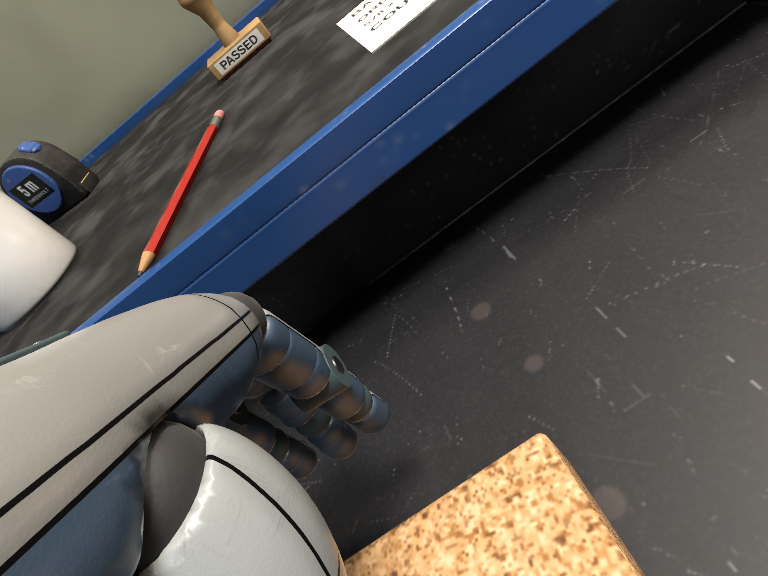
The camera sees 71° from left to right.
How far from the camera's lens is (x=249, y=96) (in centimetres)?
40.0

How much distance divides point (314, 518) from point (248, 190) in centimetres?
18.7

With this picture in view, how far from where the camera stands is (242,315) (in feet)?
0.386

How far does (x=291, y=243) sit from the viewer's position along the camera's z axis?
0.262 meters

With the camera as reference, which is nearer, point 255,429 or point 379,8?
point 255,429

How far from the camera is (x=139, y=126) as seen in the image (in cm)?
61.0

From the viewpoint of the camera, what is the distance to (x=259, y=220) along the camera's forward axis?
25.1 cm

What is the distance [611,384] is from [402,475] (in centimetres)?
10.1

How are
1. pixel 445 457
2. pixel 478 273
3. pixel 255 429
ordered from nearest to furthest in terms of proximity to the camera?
pixel 255 429, pixel 445 457, pixel 478 273

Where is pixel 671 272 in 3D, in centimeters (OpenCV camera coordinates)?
(12.5, -0.7, 23.3)

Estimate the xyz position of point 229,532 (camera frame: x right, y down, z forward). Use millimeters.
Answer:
(-21, 34, 74)

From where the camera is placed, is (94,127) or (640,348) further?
(94,127)

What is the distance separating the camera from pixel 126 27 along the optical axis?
0.593 meters

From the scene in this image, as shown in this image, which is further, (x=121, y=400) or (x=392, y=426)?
(x=392, y=426)

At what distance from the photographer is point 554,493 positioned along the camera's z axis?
0.174 meters

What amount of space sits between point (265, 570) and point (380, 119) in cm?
20.1

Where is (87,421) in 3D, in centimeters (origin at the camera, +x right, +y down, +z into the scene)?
(-3.7, 1.7, 6.7)

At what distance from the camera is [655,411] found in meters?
0.201

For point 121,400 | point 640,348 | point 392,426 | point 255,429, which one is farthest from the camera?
point 392,426

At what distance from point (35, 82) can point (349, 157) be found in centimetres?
54.0

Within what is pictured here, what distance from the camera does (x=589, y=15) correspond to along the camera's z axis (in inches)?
9.38

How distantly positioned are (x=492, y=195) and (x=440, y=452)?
0.169 metres

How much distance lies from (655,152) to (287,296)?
0.745 feet
